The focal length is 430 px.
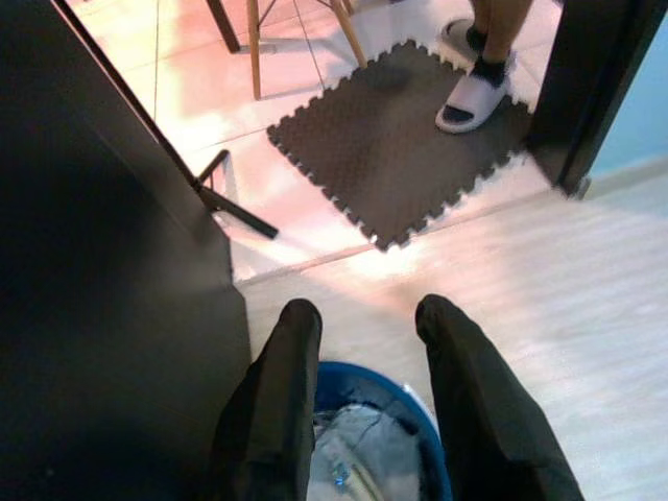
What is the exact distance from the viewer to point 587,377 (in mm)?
721

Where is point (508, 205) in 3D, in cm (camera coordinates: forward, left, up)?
(92.3, -37.1, 9.3)

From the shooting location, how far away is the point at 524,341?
30.31 inches

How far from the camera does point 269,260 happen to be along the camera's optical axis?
0.947 metres

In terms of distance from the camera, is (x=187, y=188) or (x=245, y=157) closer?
(x=187, y=188)

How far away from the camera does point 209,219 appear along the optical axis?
89.1 cm

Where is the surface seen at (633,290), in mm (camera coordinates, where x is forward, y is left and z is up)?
(788, -550, -80)

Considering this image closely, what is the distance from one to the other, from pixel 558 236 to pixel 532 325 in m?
0.209

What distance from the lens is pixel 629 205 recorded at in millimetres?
880

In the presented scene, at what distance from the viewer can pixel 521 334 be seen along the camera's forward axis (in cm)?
77.7

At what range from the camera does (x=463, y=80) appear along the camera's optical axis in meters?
1.022

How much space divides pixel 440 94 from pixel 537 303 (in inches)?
23.70

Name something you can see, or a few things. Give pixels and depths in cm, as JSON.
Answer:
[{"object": "blue bin", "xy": [366, 380], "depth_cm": 55.8}, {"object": "wrappers", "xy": [356, 461], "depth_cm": 61.5}]

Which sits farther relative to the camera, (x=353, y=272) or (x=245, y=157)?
(x=245, y=157)

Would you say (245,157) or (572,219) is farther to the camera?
(245,157)

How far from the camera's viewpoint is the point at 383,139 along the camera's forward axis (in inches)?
41.79

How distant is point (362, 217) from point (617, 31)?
54.7 cm

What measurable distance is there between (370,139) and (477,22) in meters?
0.418
